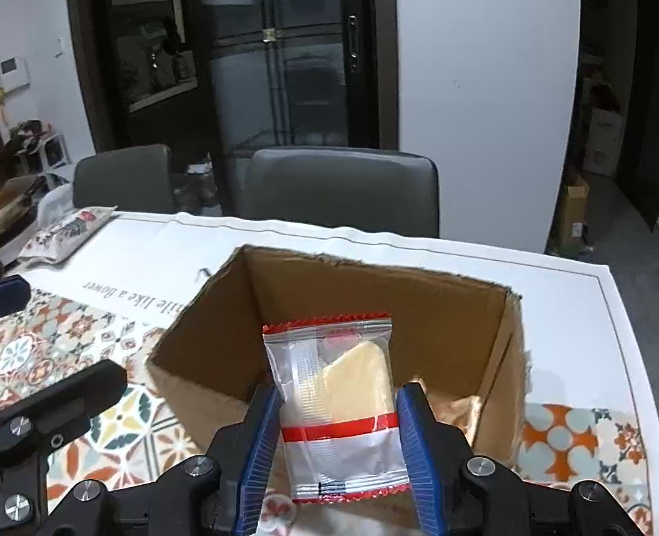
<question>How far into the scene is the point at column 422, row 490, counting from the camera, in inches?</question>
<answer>3.0 inches</answer>
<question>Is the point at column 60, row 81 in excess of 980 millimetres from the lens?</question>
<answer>yes</answer>
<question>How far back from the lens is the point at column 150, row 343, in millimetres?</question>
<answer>458 millimetres</answer>
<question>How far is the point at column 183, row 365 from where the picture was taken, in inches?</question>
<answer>10.5 inches</answer>
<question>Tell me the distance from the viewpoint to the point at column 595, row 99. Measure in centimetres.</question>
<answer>254.6 centimetres</answer>
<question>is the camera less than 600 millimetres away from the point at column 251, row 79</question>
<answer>no</answer>
